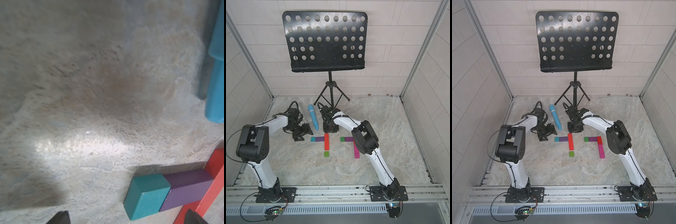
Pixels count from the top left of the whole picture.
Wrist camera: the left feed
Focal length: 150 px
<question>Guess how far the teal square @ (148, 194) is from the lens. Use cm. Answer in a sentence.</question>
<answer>It's roughly 11.2 centimetres from the lens.</answer>
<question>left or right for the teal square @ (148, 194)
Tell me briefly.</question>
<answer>Hmm, right.</answer>
